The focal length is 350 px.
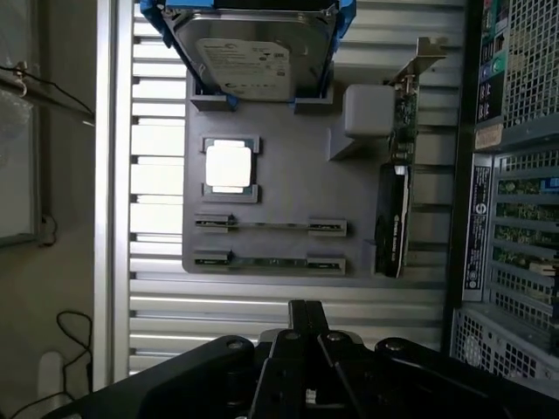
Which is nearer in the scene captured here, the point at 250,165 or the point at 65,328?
the point at 250,165

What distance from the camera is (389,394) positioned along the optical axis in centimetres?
7.6

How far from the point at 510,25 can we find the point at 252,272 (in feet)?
1.017

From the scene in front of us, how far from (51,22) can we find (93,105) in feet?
1.049

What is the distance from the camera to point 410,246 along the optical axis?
346 mm

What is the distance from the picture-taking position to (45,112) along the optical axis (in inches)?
46.61

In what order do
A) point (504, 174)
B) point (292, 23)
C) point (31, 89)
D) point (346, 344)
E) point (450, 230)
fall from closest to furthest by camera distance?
1. point (346, 344)
2. point (292, 23)
3. point (504, 174)
4. point (450, 230)
5. point (31, 89)

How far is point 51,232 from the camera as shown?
1202mm

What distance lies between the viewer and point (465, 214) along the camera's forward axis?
1.071 feet

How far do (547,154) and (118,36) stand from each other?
15.73 inches

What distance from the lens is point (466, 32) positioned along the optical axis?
12.55 inches

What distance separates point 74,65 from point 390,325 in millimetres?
1322

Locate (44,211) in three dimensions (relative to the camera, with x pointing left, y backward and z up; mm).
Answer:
(822, -1197, 7)

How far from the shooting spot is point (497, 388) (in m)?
0.080

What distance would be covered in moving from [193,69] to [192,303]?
0.736 ft

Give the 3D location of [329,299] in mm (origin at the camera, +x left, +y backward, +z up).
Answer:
(-52, -349, -88)

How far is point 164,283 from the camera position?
1.164 feet

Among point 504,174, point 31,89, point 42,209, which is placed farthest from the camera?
point 42,209

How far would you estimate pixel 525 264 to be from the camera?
27.1 cm

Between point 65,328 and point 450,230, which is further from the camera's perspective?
point 65,328

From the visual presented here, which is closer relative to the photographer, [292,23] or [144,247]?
[292,23]

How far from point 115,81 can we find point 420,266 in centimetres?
36.3

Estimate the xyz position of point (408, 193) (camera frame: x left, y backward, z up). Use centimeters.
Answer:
(-9.9, -26.1, 1.5)
